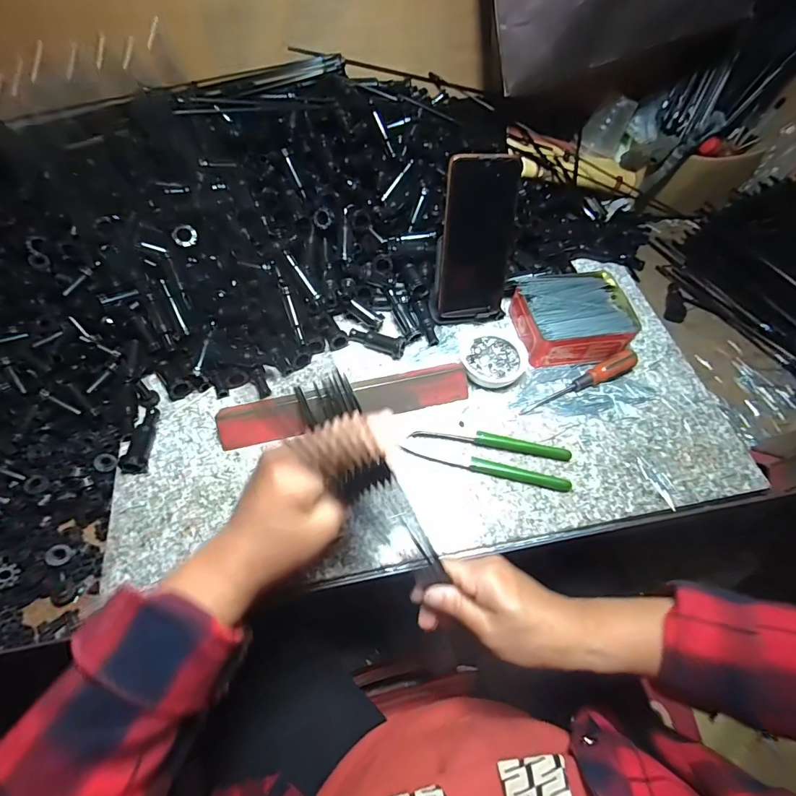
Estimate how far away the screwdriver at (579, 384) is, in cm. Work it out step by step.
Edge pixels: (522, 413), (637, 355)
Physical size across the view ≈ 14.4 cm
Apparent size = √((637 − 522)² + (413 − 355)²) = 129 px
Focal length ≈ 430 px
Distance = focal length × physical size / apparent size = 430 × 14.4 / 129 = 48.0 cm
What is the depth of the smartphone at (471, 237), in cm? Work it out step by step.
Edge pixels: (487, 153), (464, 321)
Physical size across the view ≈ 18.7 cm
Apparent size = √((487 − 464)² + (321 − 153)²) = 170 px
Distance = focal length × physical size / apparent size = 430 × 18.7 / 170 = 47.3 cm
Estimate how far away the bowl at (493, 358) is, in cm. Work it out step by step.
Edge pixels: (460, 362), (526, 362)
Physical size across the view ≈ 7.6 cm
Apparent size = 526 − 460 = 66 px
Distance = focal length × physical size / apparent size = 430 × 7.6 / 66 = 49.5 cm
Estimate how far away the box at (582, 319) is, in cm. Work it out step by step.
Edge pixels: (511, 319), (638, 320)
Physical size across the view ≈ 15.2 cm
Apparent size = √((638 − 511)² + (320 − 319)²) = 127 px
Distance = focal length × physical size / apparent size = 430 × 15.2 / 127 = 51.5 cm
